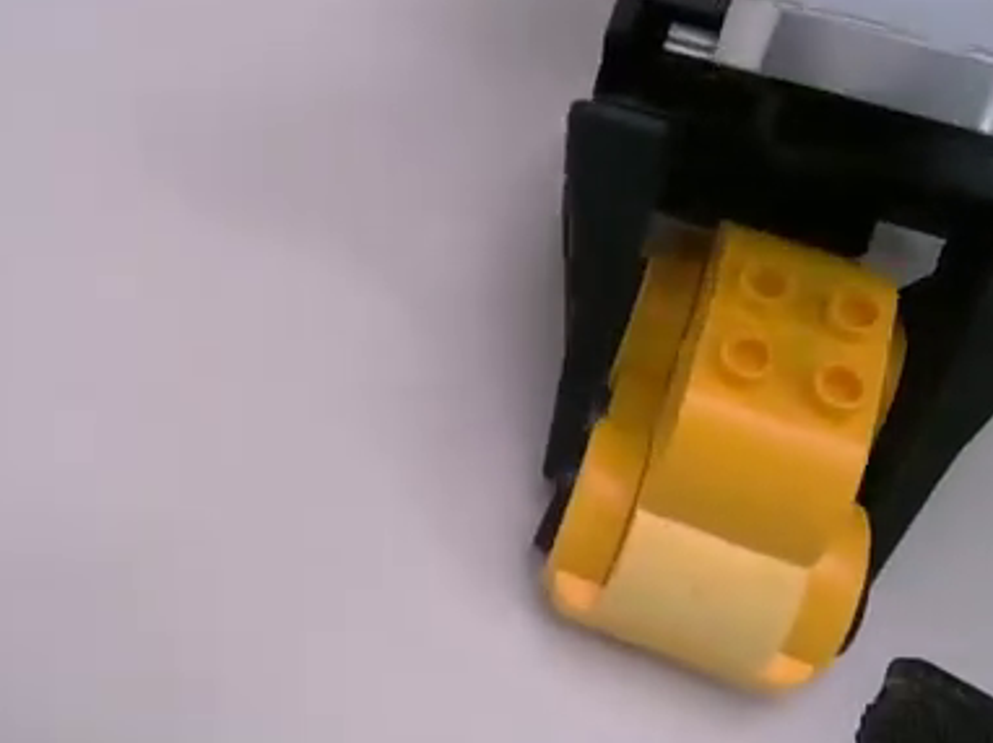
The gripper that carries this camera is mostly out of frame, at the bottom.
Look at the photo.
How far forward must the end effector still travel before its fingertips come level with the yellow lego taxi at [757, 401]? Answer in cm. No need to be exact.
9 centimeters
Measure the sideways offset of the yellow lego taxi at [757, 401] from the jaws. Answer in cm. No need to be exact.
right: 7 centimeters
